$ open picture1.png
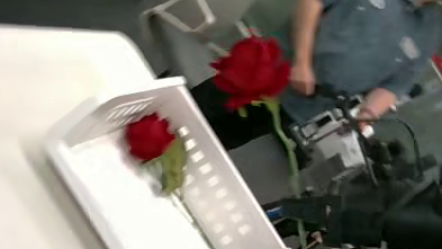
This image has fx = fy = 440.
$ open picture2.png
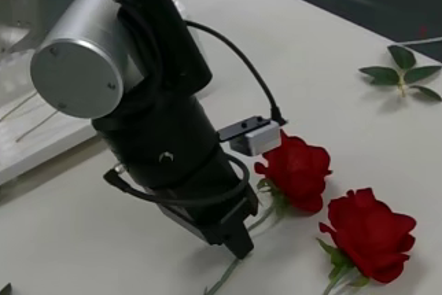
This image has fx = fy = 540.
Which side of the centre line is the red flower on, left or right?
Right.
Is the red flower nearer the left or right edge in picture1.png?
Left.
